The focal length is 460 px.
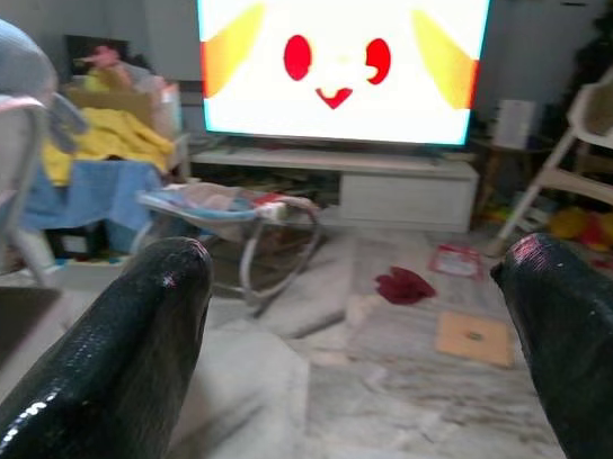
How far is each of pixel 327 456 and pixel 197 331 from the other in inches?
38.95

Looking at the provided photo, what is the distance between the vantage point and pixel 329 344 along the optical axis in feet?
4.247

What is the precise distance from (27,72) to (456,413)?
107.7 cm

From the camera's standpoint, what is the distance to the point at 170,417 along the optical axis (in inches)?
3.07

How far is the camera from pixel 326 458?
95.6cm

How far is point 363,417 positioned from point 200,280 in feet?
3.515

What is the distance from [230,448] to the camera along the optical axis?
3.208 feet

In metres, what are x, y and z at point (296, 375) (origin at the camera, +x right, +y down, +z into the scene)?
(-0.024, 0.380, 1.180)

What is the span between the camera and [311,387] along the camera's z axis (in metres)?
1.139

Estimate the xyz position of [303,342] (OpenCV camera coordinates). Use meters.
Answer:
(-0.007, 0.324, 1.298)

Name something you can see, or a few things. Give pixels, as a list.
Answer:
- lit television [343, 59]

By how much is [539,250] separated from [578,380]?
0.027m

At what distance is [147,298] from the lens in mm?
70

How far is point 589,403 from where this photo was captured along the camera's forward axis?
0.067 m

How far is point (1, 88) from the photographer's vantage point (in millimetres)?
601

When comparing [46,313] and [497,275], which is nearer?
[497,275]

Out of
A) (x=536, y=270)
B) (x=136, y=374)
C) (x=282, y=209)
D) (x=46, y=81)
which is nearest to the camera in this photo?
(x=136, y=374)

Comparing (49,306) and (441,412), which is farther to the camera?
(441,412)
